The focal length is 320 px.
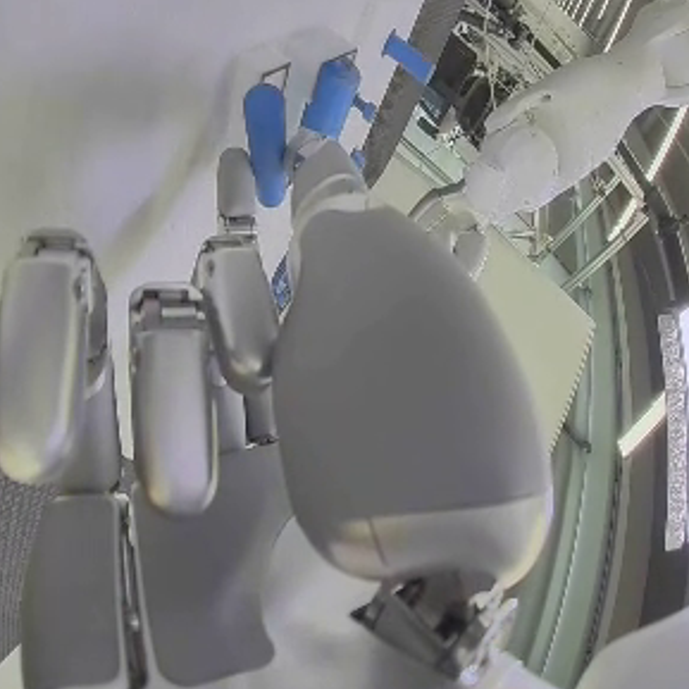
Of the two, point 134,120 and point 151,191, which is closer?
point 134,120

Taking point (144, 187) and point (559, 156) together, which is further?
point (559, 156)

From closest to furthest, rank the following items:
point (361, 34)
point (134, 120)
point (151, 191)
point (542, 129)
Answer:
point (134, 120) → point (151, 191) → point (361, 34) → point (542, 129)

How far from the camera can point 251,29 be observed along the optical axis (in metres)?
0.092

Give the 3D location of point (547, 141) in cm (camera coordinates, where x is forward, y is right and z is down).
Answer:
(30.0, 23.9, -16.8)

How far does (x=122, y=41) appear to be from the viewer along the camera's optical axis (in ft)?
0.176

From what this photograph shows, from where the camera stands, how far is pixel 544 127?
0.999 feet

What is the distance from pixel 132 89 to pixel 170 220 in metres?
0.060

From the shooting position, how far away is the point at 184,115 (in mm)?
92

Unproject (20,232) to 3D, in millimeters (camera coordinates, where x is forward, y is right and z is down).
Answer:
(58, -90, -20)

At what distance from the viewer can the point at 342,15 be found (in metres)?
0.136

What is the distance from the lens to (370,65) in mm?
214

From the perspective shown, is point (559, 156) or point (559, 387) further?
point (559, 387)

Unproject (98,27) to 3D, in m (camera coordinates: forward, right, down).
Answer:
(0.045, -0.059, -0.059)

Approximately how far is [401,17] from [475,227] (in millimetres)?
208

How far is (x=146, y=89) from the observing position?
2.79 inches

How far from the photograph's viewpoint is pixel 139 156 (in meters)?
0.086

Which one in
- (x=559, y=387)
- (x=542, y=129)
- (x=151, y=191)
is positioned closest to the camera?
(x=151, y=191)

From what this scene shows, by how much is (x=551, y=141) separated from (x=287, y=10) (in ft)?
1.127

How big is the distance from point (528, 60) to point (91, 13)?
890 millimetres

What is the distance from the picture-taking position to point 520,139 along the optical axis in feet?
0.999

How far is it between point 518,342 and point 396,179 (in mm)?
673

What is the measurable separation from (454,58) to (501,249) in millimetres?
847
